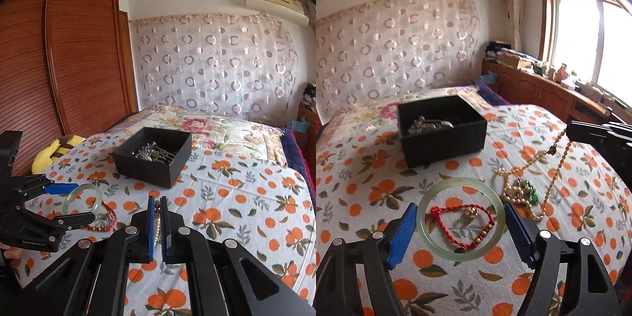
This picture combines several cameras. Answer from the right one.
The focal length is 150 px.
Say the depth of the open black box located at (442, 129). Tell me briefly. Estimated at 19.0 centimetres.
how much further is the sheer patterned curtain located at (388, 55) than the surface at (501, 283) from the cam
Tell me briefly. Approximately 121.7 centimetres.
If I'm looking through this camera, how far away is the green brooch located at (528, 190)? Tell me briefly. Around 19.1 centimetres.
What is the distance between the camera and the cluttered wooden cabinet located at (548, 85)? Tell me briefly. The depth is 120.3 centimetres.
